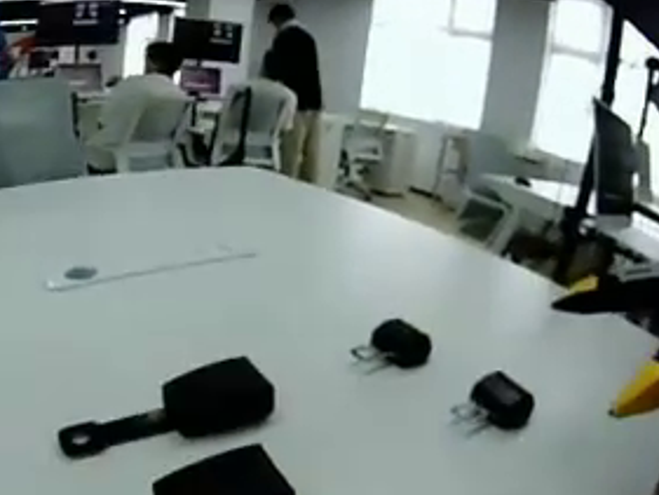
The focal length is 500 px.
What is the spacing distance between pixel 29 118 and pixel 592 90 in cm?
410.3

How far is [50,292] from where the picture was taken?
49.7 cm

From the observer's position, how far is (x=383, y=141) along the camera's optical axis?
463.7 centimetres

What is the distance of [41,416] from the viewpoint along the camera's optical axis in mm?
305

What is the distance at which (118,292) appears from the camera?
519 mm

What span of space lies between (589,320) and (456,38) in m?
4.508

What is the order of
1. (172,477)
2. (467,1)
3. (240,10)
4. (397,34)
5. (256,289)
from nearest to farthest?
(172,477), (256,289), (467,1), (397,34), (240,10)

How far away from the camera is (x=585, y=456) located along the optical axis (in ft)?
1.209

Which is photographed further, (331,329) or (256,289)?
(256,289)

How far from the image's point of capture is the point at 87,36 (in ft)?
10.668

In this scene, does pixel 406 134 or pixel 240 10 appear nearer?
pixel 406 134

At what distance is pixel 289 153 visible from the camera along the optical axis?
3.741 m

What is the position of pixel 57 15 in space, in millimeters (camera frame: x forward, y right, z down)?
(3113, -1943, -1893)

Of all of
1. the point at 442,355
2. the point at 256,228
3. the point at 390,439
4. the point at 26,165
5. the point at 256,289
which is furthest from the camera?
the point at 26,165

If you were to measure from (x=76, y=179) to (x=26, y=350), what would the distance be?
0.757 metres

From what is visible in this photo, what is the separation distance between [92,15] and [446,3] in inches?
129.60

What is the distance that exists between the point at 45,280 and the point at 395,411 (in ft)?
1.399

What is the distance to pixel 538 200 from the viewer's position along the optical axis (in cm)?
199.5

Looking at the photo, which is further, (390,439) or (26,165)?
(26,165)

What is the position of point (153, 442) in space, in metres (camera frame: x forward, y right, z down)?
(0.307, -0.119, 0.133)

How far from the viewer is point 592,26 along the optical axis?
357.1 cm

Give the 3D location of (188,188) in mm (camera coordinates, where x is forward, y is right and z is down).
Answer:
(1029, -295, -130)

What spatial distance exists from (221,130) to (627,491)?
2992mm
